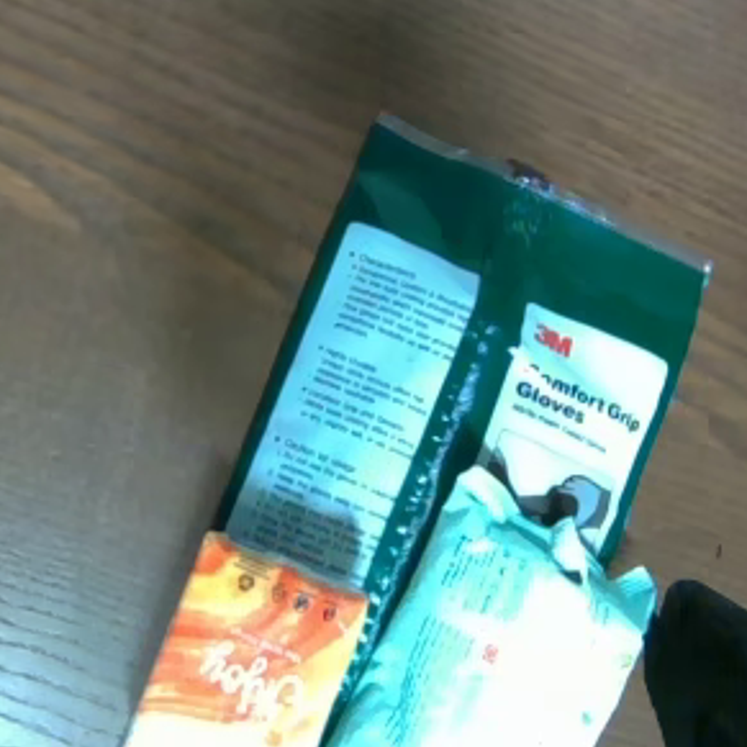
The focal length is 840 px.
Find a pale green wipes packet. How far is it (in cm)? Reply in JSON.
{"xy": [506, 655], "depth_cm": 24.7}
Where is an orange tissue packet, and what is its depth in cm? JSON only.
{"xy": [242, 686], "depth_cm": 23.2}
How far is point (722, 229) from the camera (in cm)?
32.4
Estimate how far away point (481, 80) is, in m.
0.32
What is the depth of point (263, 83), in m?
0.30
